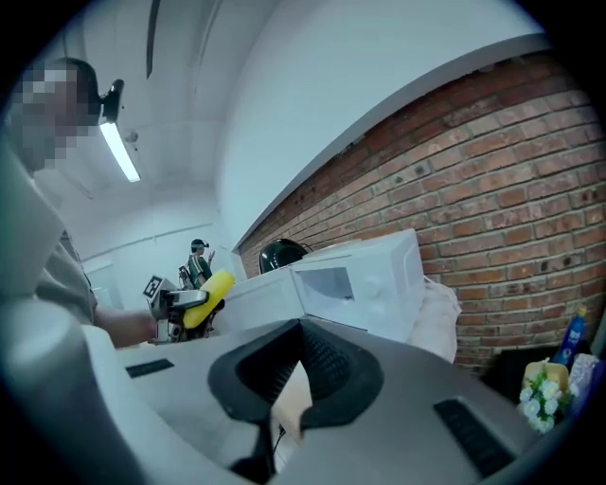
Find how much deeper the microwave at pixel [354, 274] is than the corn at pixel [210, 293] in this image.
Roughly 67 millimetres

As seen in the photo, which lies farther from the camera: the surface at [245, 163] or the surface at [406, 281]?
The surface at [245, 163]

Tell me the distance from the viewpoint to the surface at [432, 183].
Roughly 365 millimetres

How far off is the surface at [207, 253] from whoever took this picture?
Roughly 2494 millimetres

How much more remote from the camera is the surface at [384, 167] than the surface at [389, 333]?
Roughly 199 millimetres

